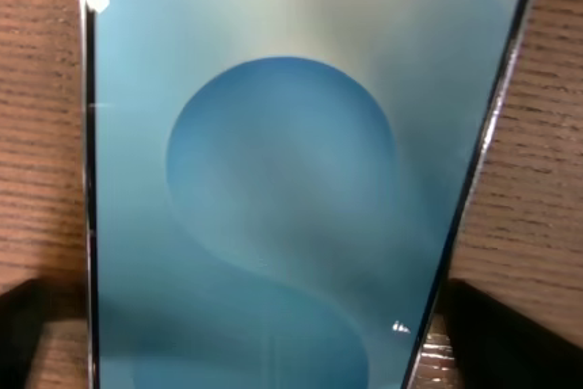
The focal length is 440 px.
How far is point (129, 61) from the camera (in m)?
0.076
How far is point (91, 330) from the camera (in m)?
0.097
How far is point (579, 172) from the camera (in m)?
0.089
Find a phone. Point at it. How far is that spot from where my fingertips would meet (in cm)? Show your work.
Where the fingertips would meet: at (244, 302), depth ~ 9.5 cm
Phone: at (304, 23), depth ~ 7.4 cm
Forward = object depth - fingertip depth = 7.4 - 9.5 = -2.1 cm
Right of the fingertips ~ 1.0 cm
Down from the fingertips ~ -5.4 cm
Distance = sqrt(forward**2 + right**2 + down**2) = sqrt((-2.1)**2 + 1.0**2 + (-5.4)**2) = 5.9 cm
